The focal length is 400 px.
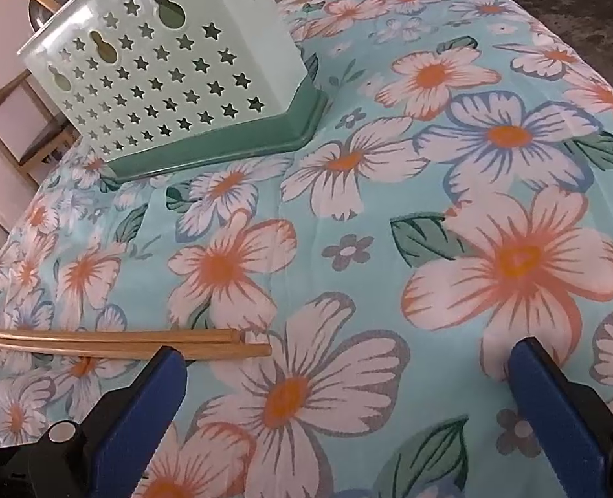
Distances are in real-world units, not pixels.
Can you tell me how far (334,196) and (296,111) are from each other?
0.077m

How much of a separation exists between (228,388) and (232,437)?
0.018m

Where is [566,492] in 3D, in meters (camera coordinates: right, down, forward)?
(0.054, 0.054, 0.060)

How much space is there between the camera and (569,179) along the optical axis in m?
0.117

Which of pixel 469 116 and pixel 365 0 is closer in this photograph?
pixel 469 116

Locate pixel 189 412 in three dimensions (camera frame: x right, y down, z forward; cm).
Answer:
(-4.2, 5.8, 12.9)

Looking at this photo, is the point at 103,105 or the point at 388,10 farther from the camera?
the point at 388,10

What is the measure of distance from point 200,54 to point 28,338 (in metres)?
0.200

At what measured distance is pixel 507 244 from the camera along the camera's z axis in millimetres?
117

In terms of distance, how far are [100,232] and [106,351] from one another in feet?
0.357

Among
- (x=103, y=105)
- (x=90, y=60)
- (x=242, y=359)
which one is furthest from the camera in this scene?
(x=103, y=105)

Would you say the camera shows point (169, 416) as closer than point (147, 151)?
Yes

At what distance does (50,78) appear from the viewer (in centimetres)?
22.0

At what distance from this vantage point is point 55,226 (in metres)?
0.285

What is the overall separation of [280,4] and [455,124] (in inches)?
12.40

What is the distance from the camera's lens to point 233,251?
0.573 feet

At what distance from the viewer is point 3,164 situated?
4.316ft

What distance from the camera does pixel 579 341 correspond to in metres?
0.089

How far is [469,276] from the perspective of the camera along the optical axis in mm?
117

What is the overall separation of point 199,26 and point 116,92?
85 mm

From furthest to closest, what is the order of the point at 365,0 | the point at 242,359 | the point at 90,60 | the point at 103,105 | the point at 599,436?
the point at 365,0
the point at 103,105
the point at 90,60
the point at 242,359
the point at 599,436

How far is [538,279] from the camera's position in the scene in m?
0.106

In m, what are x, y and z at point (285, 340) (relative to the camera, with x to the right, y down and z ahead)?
(-0.007, 0.031, 0.133)
